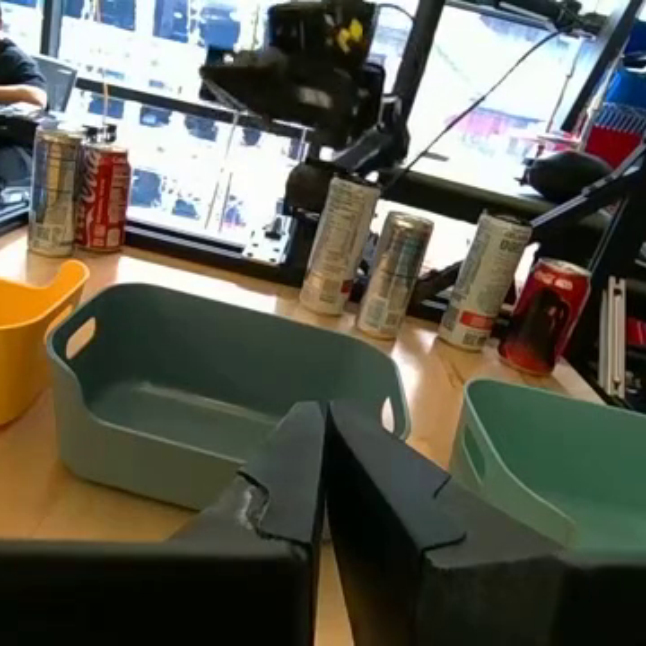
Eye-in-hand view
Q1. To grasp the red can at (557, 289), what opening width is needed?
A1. 0.065 m.

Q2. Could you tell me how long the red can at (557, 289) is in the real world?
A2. 0.132 m.

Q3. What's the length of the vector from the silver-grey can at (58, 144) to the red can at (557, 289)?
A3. 0.581 m.

